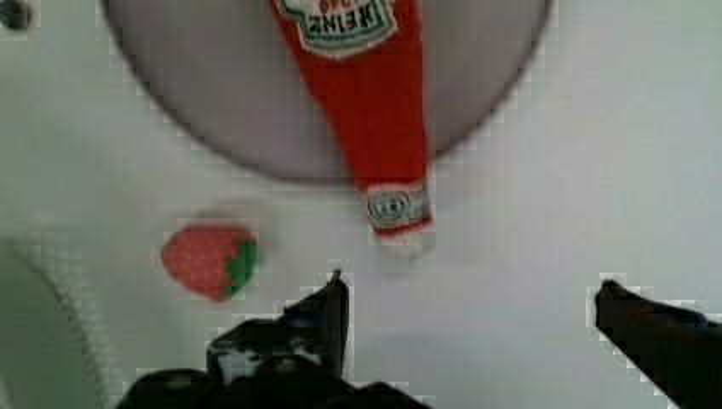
straight-line distance the small strawberry toy at column 208, row 258 to pixel column 525, row 334 = 17.0 cm
straight-line distance pixel column 157, row 351 to pixel column 603, row 389 = 23.4 cm
straight-line distance pixel column 103, row 196 to pixel column 683, row 210 = 31.8 cm
straight-line distance pixel column 426, row 377 to pixel column 166, row 222 = 16.2 cm
